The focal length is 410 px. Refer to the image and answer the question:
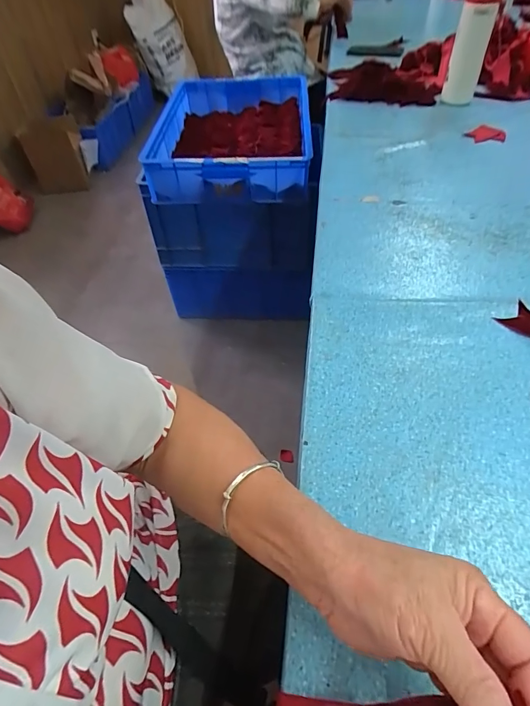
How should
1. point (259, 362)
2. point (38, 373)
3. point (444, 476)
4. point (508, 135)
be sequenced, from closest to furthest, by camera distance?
point (38, 373), point (444, 476), point (508, 135), point (259, 362)

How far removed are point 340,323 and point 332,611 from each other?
1.005ft

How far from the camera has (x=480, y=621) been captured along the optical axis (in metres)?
0.202

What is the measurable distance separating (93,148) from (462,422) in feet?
8.169

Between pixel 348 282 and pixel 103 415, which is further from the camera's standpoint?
pixel 348 282

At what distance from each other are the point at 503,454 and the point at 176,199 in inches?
36.34

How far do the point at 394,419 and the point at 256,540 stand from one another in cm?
18.3

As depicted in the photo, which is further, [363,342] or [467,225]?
[467,225]

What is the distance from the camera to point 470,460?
1.156 ft

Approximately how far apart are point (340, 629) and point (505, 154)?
85.0cm

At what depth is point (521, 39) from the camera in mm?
961

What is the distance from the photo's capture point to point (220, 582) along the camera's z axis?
386 mm

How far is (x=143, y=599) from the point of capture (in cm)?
32.2

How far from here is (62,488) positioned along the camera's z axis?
0.231 m

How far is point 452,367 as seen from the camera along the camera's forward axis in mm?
423

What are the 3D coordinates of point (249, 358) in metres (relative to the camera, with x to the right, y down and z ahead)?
(-0.054, 0.017, 1.408)

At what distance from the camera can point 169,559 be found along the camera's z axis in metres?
0.384

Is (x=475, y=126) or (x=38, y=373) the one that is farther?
(x=475, y=126)

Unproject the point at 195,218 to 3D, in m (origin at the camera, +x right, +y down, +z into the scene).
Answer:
(-0.204, -0.397, 1.195)

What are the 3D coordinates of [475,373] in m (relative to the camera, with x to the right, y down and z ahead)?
(0.216, 0.021, 0.416)

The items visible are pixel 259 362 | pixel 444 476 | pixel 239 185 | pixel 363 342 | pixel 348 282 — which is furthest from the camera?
pixel 259 362

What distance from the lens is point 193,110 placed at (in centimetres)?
134.6

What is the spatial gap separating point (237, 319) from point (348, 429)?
46.15 inches
